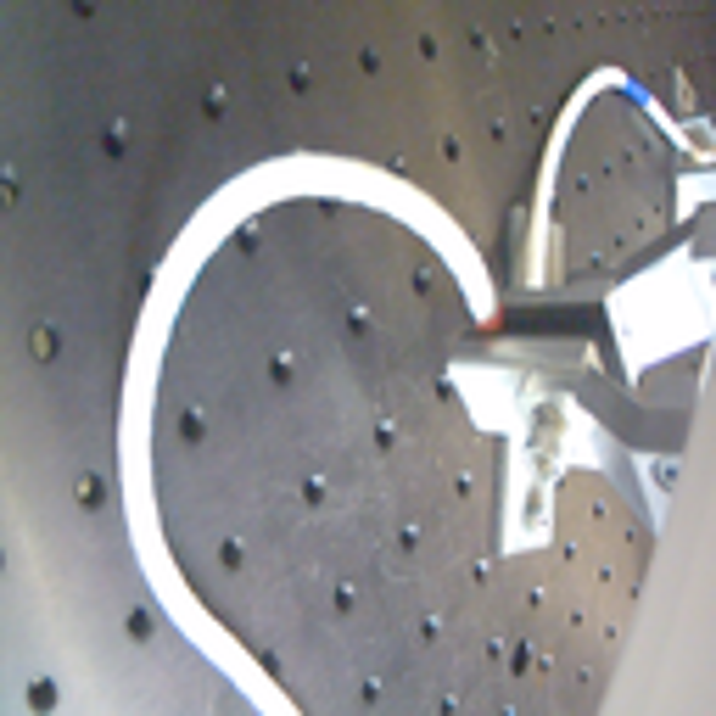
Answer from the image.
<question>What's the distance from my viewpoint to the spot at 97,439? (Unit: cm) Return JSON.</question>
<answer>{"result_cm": 11.1}</answer>
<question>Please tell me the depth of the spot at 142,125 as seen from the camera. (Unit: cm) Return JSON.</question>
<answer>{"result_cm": 11.7}</answer>
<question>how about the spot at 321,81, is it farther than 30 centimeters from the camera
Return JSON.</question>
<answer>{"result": false}</answer>
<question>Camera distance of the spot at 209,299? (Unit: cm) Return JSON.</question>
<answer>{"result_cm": 12.7}</answer>
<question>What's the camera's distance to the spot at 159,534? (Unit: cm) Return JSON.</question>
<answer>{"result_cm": 11.3}</answer>
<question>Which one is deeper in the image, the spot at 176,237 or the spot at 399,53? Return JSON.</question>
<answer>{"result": "spot at 399,53"}</answer>
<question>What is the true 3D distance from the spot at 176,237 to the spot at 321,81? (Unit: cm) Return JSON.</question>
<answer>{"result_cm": 5.1}</answer>
